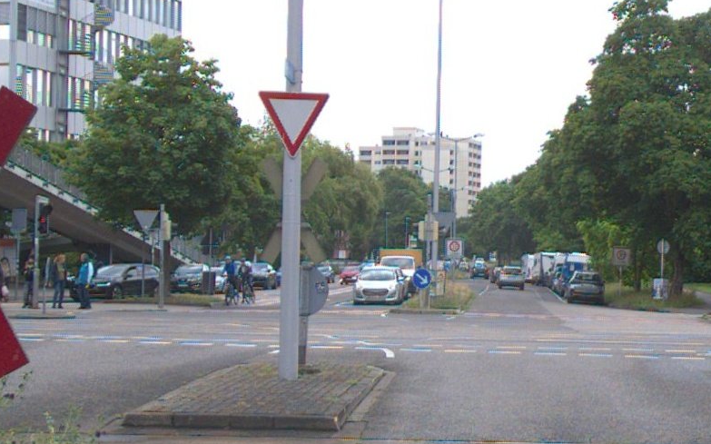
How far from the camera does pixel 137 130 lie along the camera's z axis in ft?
167

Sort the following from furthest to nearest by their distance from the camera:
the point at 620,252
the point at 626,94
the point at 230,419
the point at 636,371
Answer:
the point at 620,252 > the point at 626,94 > the point at 636,371 > the point at 230,419

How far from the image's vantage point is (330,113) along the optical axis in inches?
689

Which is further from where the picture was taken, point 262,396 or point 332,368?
point 332,368

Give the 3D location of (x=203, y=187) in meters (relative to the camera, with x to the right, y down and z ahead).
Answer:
(-5.41, -1.19, 53.49)

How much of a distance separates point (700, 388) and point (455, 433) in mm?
4666

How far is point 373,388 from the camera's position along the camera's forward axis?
17166 mm

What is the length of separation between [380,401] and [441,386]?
1844 mm

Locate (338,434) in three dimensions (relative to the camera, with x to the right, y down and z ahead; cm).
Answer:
(-16, 185, 1344)

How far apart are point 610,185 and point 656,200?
10.5ft

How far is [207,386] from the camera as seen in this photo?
16312 millimetres

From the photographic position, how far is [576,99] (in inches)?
2741

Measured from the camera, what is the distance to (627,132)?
64235mm

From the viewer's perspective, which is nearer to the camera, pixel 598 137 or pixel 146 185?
pixel 146 185

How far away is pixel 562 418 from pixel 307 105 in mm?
5057

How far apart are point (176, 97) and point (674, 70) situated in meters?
24.4

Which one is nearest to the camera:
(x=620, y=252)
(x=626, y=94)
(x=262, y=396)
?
(x=262, y=396)

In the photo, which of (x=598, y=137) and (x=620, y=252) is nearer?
(x=598, y=137)

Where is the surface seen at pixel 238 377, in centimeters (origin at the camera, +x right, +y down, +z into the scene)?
(-139, 176, 1755)

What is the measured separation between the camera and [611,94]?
6612 centimetres

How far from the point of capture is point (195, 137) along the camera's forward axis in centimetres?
5104

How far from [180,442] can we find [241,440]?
520mm

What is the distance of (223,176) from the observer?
5225cm
